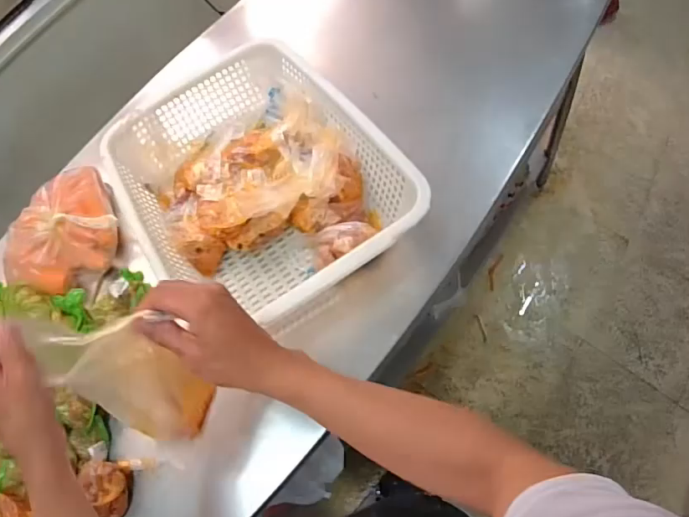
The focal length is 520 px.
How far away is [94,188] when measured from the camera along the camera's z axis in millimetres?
780

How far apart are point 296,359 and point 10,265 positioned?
23.20 inches

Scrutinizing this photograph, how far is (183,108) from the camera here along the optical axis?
0.81 m

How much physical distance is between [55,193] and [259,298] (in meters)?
0.41

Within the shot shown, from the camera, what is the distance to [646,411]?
4.491 feet

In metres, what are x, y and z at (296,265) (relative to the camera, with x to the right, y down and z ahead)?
(-0.068, 0.010, 0.725)

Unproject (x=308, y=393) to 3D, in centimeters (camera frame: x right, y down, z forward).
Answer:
(-2.7, 11.0, 41.0)

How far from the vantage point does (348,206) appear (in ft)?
2.41

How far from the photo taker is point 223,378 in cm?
40.1

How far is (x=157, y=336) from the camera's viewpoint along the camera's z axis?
1.320ft

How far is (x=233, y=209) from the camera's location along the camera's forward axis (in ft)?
2.28

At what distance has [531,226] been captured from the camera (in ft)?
5.49

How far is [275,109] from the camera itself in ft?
2.83

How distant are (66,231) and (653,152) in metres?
1.93

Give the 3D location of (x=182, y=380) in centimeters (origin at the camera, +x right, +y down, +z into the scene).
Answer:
(-15.4, 11.9, 46.9)
